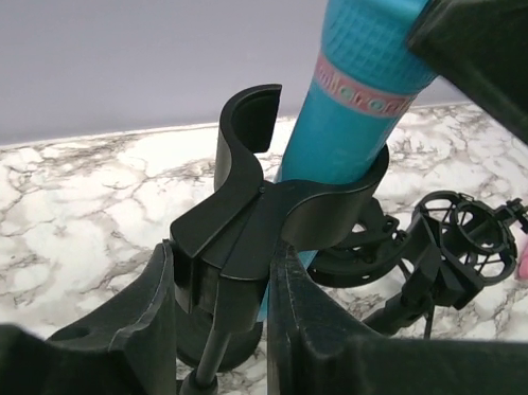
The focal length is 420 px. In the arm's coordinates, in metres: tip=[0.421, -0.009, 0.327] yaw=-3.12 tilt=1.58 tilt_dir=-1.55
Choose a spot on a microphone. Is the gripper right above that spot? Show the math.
Microphone: pixel (367, 82)
Going straight down, the gripper lands at: (233, 256)
Gap right in the picture ≈ 0.029 m
Gap up in the picture ≈ 0.031 m
Picture right, in the arm's axes = (cos(yaw), sin(yaw)) = (cos(-3.12), sin(-3.12)) = (-1.000, -0.022)
Picture up, in the arm's axes = (-sin(yaw), cos(yaw)) = (0.022, -1.000)
Move = gap right × picture right + gap up × picture up = 0.029 × (-1.000, -0.022) + 0.031 × (0.022, -1.000) = (-0.028, -0.032) m
Target = tip + move = (0.421, -0.009) + (-0.028, -0.032) = (0.393, -0.041) m
Distance to move = √((-0.028)² + (-0.032)²) = 0.043 m
Lined up (within 0.02 m)? 0.043 ≥ 0.02, so no
